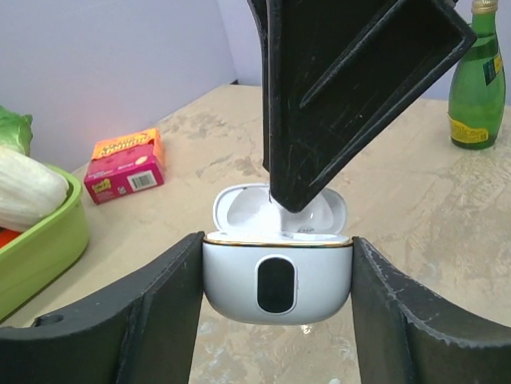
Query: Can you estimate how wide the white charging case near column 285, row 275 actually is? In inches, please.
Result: That'd be about 2.0 in.
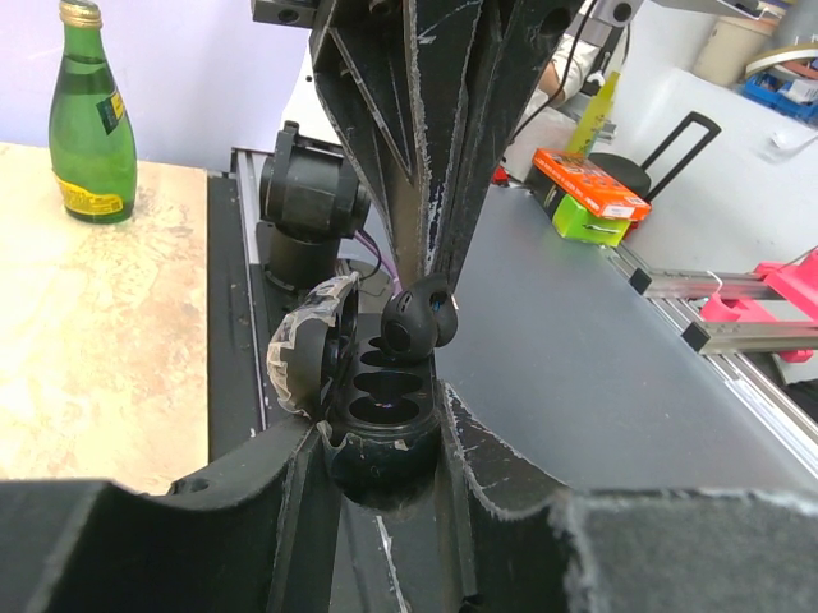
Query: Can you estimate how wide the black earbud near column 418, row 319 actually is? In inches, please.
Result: That'd be about 1.0 in.
